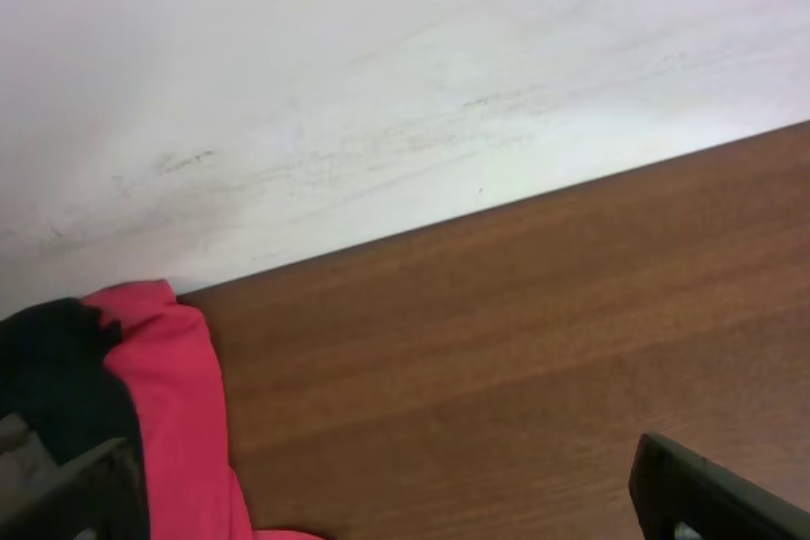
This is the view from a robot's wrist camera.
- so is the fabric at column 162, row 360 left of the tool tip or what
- yes
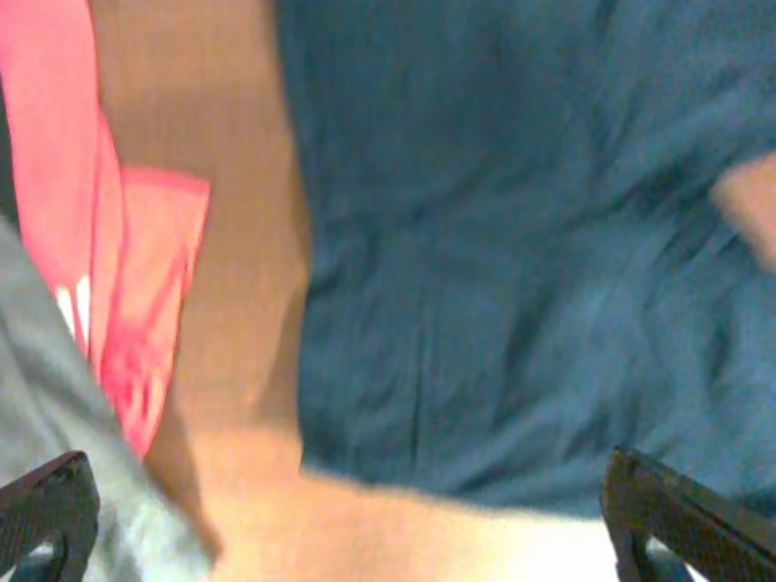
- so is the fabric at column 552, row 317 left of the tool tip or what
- no
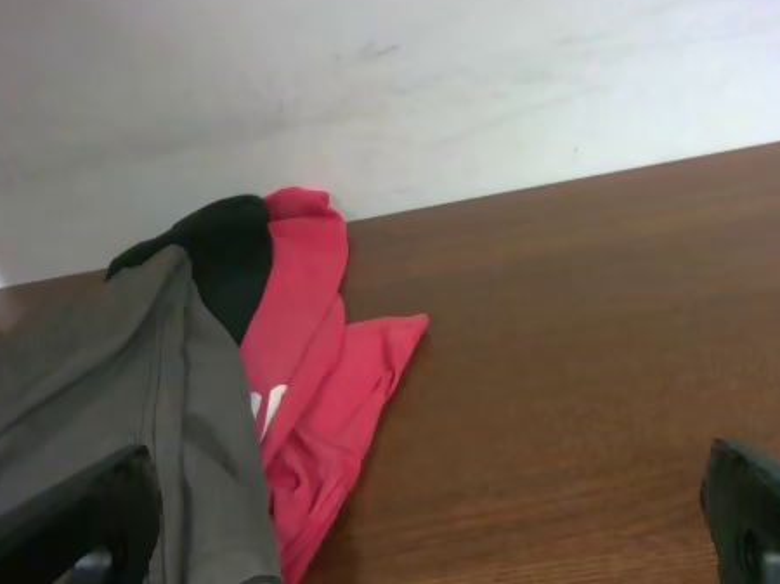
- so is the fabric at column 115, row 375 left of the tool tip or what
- yes
